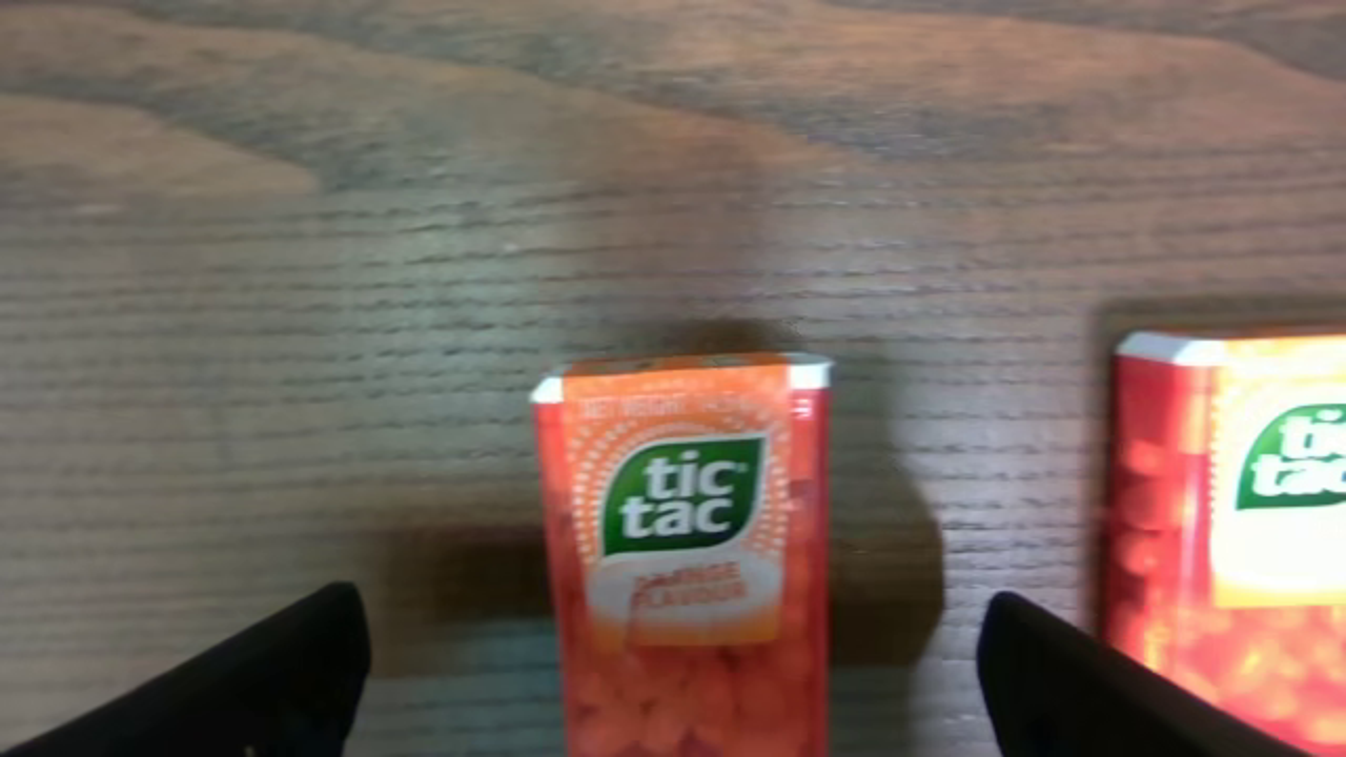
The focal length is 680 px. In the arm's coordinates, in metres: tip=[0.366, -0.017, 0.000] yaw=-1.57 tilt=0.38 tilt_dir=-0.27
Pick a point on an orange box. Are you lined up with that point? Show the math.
Orange box: pixel (684, 558)
Spot straight below the gripper: (659, 632)
Gap right in the picture ≈ 0.002 m
Gap up in the picture ≈ 0.014 m
Picture right, in the arm's axes = (cos(yaw), sin(yaw)) = (cos(-1.57), sin(-1.57)) = (0.001, -1.000)
Picture up, in the arm's axes = (-sin(yaw), cos(yaw)) = (1.000, 0.001)
Move = gap right * picture right + gap up * picture up = 0.002 * (0.001, -1.000) + 0.014 * (1.000, 0.001) = (0.014, -0.002) m
New position = tip + move = (0.366, -0.017) + (0.014, -0.002) = (0.380, -0.019) m
Distance to move = sqrt(0.014^2 + (-0.002)^2) = 0.014 m
Lined up (within 0.02 m)? 0.014 < 0.02, so yes
